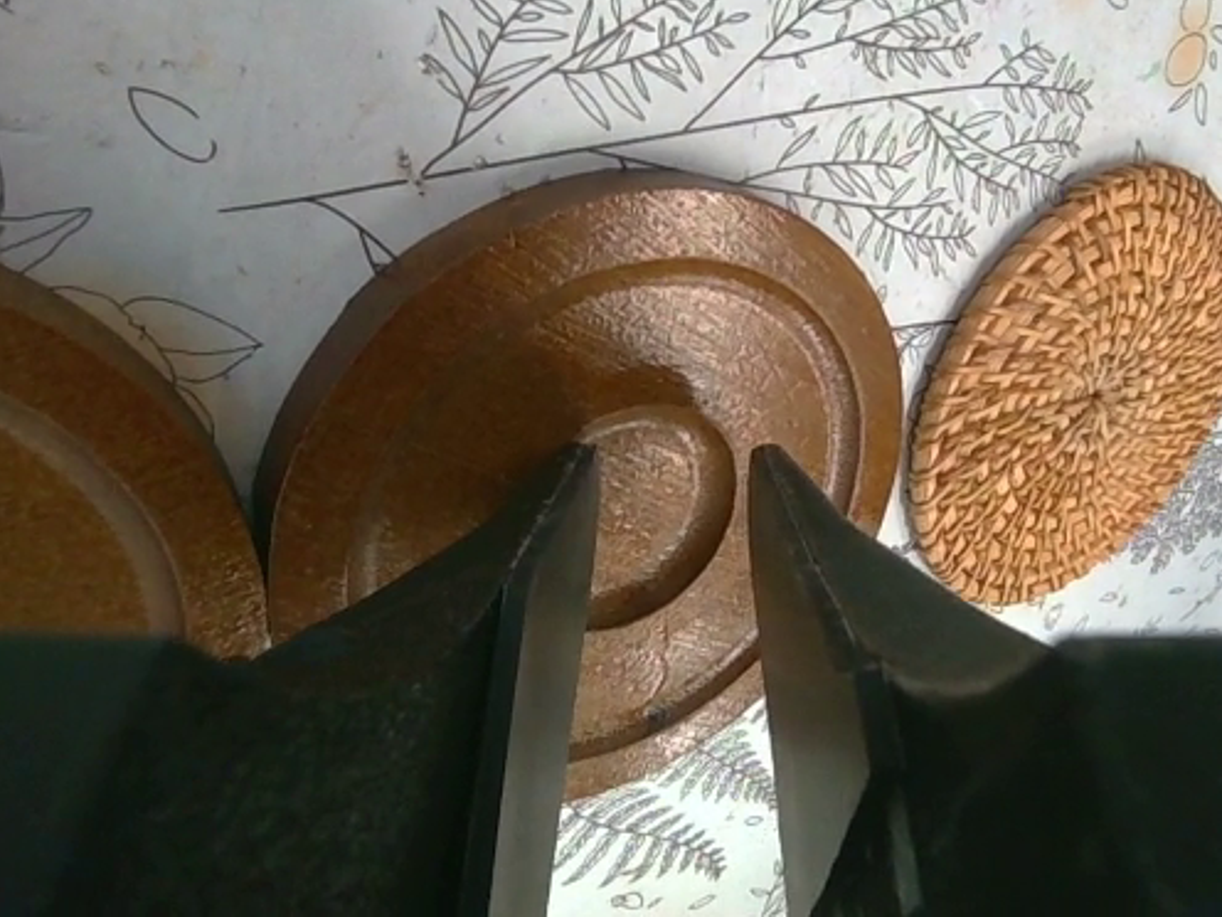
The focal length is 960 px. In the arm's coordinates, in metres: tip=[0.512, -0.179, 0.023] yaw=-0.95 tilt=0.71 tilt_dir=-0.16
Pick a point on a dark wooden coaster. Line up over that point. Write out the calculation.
Dark wooden coaster: at (666, 319)
Going straight down, the gripper lands at: (666, 458)
Gap right in the picture ≈ -0.001 m
Gap up in the picture ≈ 0.024 m
Picture right, in the arm's axes = (cos(yaw), sin(yaw)) = (cos(-0.95), sin(-0.95)) = (0.582, -0.813)
Picture up, in the arm's axes = (-sin(yaw), cos(yaw)) = (0.813, 0.582)
Move = gap right × picture right + gap up × picture up = -0.001 × (0.582, -0.813) + 0.024 × (0.813, 0.582) = (0.019, 0.015) m
New position = tip + move = (0.512, -0.179) + (0.019, 0.015) = (0.531, -0.164) m
Length of the move = √(0.019² + 0.015²) = 0.024 m
Lined up already (within 0.02 m)? 0.024 ≥ 0.02, so no
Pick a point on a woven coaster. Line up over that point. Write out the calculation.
Woven coaster: at (1075, 393)
Going straight down, the gripper lands at: (666, 458)
Gap right in the picture ≈ 0.106 m
Gap up in the picture ≈ -0.017 m, ignoring height (the point only appears above the landing spot because of the viewpoint)
Picture right, in the arm's axes = (cos(yaw), sin(yaw)) = (cos(-0.95), sin(-0.95)) = (0.582, -0.813)
Picture up, in the arm's axes = (-sin(yaw), cos(yaw)) = (0.813, 0.582)
Move = gap right × picture right + gap up × picture up = 0.106 × (0.582, -0.813) + (-0.017) × (0.813, 0.582) = (0.048, -0.096) m
New position = tip + move = (0.512, -0.179) + (0.048, -0.096) = (0.560, -0.275) m
Length of the move = √(0.048² + (-0.096)²) = 0.107 m
Lined up already (within 0.02 m)? 0.107 ≥ 0.02, so no
